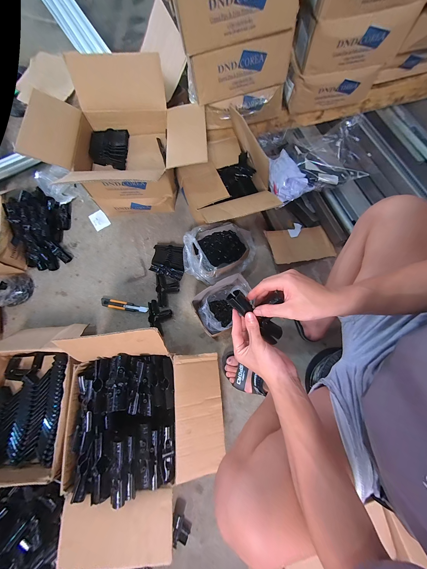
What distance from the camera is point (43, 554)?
1.674ft

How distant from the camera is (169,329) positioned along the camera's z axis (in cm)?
75.2

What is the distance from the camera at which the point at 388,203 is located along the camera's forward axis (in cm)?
43.5

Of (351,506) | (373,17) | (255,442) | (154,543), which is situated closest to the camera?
(351,506)

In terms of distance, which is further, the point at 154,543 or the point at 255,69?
the point at 255,69

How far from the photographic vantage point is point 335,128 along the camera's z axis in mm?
771

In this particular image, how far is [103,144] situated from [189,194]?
367mm

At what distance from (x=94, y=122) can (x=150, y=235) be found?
0.44 metres

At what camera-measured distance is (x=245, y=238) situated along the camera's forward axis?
78.5 cm

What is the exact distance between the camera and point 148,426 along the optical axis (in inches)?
20.97

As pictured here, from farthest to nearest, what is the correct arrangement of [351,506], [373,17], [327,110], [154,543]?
[327,110] > [373,17] > [154,543] > [351,506]

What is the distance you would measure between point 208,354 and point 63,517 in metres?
0.49

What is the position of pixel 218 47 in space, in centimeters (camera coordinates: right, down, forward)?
(1.4, -66.1, 56.1)

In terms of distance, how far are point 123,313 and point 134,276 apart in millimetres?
152

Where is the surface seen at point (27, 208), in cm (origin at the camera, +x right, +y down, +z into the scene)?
(-74.7, -30.4, 81.4)

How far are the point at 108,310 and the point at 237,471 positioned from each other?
664 mm

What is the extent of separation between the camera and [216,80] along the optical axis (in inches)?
25.11

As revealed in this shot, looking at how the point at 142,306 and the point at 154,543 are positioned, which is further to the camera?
the point at 142,306

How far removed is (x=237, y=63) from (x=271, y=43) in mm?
102

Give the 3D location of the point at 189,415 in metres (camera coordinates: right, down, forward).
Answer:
(-0.067, 0.360, 0.567)

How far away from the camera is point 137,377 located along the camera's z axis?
0.56 meters

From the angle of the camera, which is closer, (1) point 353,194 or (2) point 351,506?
(2) point 351,506

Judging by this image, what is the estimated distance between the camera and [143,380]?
55.8cm
